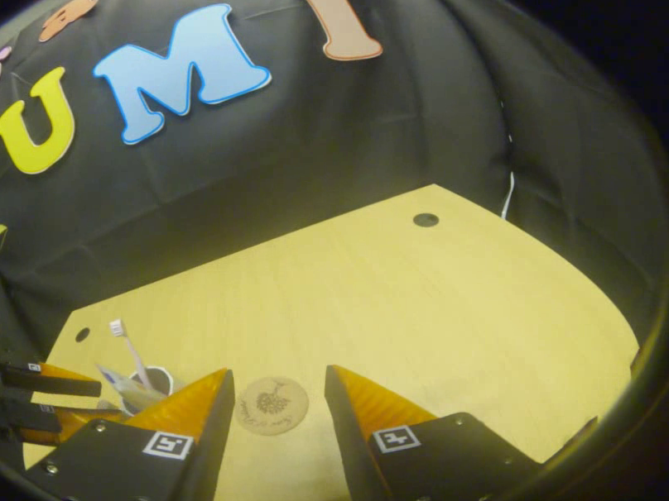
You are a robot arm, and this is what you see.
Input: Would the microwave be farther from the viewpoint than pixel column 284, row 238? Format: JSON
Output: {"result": null}
Input: Any round cork coaster in view? Format: JSON
Output: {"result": true}
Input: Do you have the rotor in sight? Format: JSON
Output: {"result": false}
